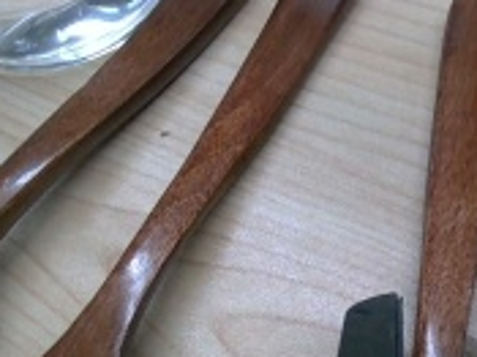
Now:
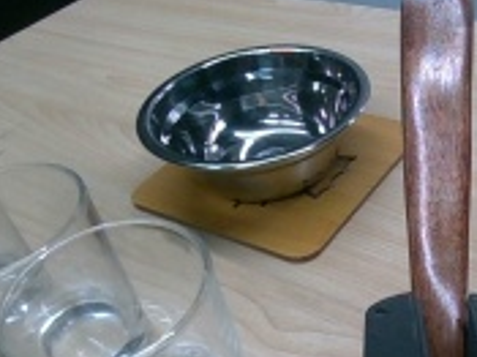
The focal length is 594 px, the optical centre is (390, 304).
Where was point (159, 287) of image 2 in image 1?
out of view
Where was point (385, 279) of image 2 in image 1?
out of view
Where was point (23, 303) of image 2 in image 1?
out of view
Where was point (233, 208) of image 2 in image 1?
out of view
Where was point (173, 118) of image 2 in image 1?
out of view
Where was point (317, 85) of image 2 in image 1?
out of view
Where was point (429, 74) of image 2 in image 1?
moved
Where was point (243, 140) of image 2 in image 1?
out of view
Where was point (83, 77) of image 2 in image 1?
out of view
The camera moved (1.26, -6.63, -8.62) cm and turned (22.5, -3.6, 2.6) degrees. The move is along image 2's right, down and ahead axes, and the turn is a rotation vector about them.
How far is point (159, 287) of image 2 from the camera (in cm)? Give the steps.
Same point in image 1: out of view, so can't triangulate
Depth ≈ 25.5 cm
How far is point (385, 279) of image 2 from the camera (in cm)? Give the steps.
Same point in image 1: out of view, so can't triangulate
Depth ≈ 30.7 cm
